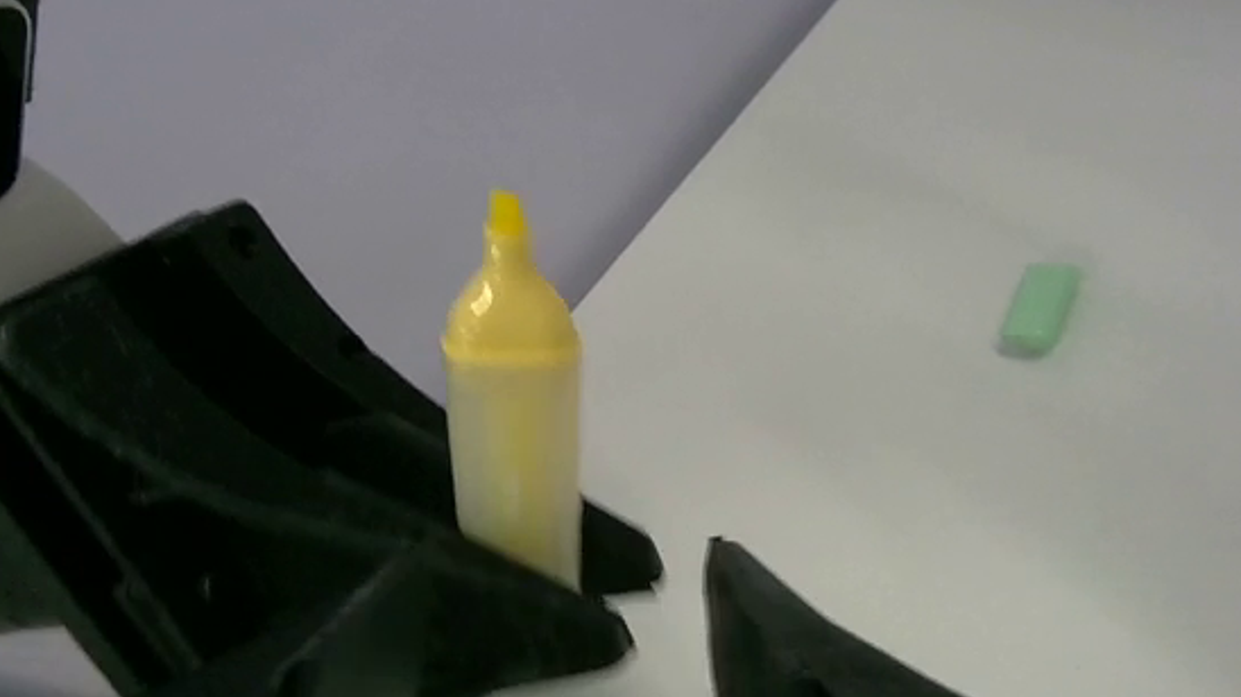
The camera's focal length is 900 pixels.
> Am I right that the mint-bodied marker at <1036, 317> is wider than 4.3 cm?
No
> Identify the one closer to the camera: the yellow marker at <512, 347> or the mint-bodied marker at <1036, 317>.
The yellow marker
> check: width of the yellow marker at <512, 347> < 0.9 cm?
No
